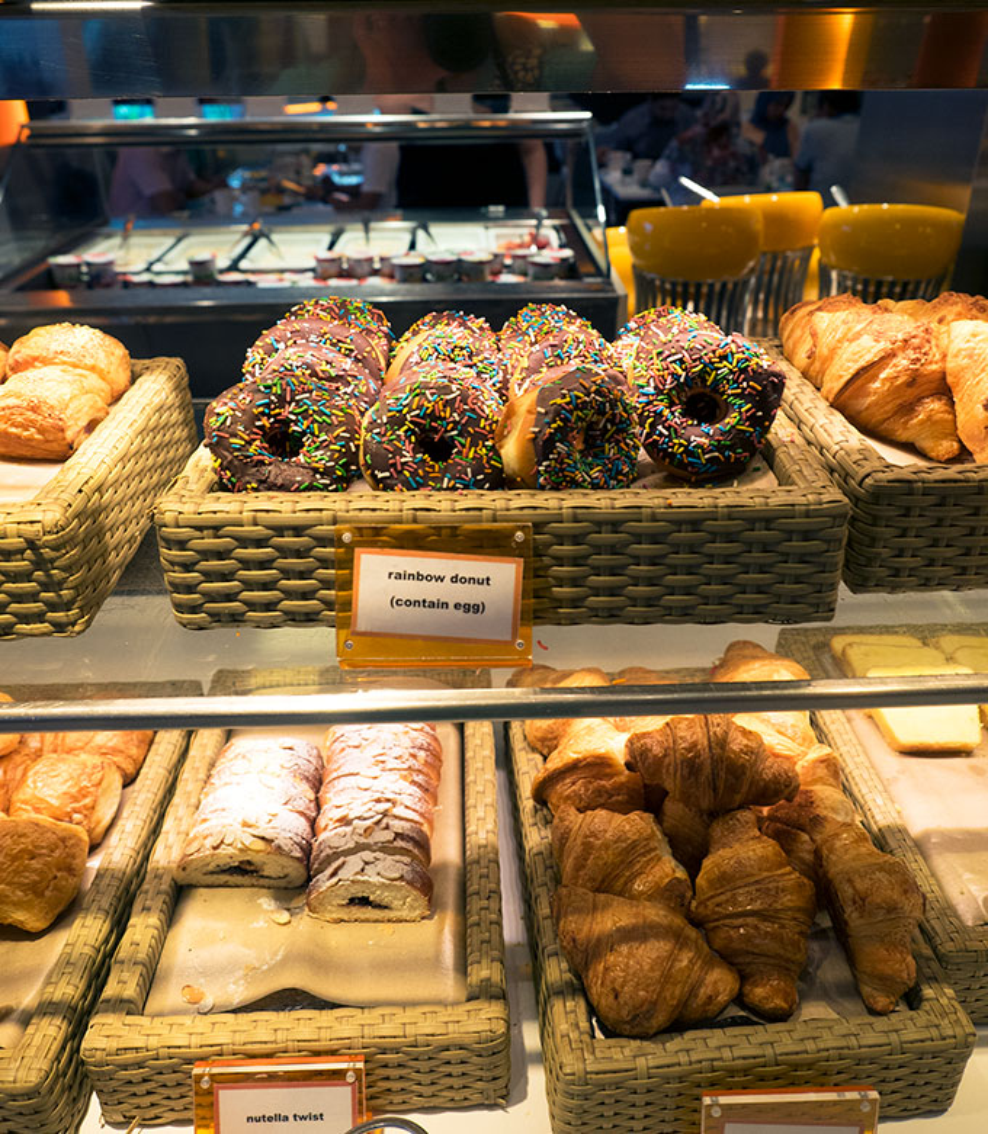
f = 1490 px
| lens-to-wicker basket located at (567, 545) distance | 827 millimeters |
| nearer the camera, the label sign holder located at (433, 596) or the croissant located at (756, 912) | The label sign holder |
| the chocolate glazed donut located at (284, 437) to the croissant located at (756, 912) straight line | 428 millimeters |
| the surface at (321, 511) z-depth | 818 millimeters |
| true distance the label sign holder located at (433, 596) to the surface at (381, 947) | 308 millimeters |
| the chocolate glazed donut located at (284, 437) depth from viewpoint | 872 millimeters |
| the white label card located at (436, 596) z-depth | 813 millimeters |
